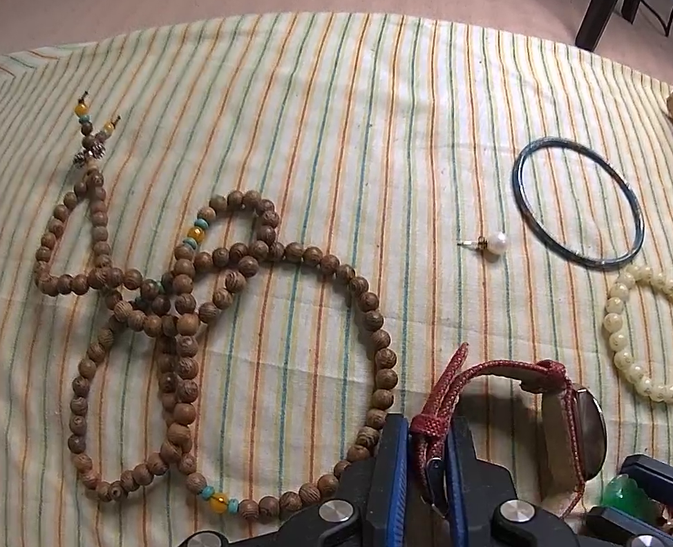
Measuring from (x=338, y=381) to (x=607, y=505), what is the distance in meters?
0.103

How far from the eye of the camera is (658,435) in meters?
0.121

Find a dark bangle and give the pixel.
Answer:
(580,209)

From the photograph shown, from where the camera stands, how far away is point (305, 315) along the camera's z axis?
136 millimetres

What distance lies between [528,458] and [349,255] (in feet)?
0.299

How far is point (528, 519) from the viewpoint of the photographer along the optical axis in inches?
2.53

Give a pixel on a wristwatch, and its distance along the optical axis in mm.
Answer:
[560, 409], 108 mm

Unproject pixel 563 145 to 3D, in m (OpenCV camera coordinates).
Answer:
(0.104, -0.064, 0.175)

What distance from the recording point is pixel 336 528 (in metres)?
0.071

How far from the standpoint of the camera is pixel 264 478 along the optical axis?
116 mm

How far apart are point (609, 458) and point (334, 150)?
157mm

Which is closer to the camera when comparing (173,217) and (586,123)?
(173,217)

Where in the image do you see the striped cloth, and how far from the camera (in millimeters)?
(352,126), 170 millimeters

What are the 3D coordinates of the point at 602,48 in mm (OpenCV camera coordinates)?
(180, -173, 235)

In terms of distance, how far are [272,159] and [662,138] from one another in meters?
0.218

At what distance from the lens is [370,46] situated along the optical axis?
0.195 metres

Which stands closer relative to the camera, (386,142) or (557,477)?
(557,477)

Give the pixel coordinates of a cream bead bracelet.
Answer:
(653, 327)

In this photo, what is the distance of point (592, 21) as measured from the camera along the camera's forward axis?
219 mm

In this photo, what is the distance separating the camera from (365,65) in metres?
0.187

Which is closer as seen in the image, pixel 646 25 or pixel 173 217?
pixel 173 217

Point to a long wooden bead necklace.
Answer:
(179,333)
